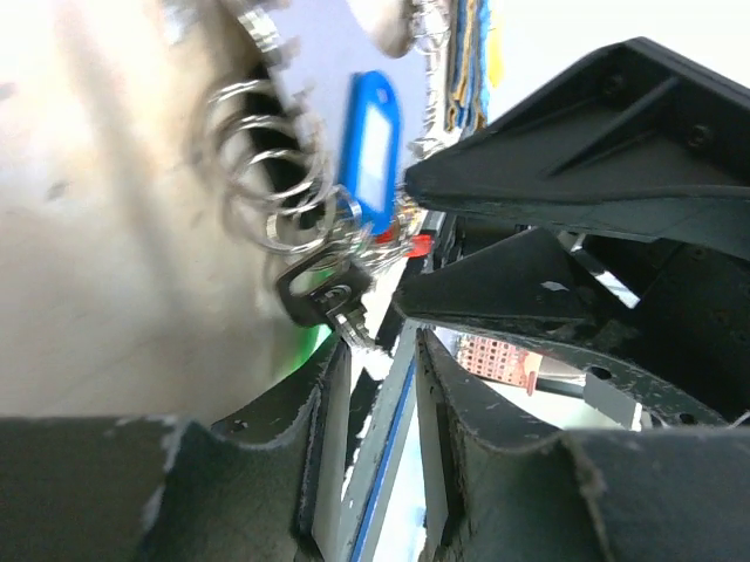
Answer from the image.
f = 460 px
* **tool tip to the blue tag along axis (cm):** 2.4
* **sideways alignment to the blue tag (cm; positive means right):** -0.5
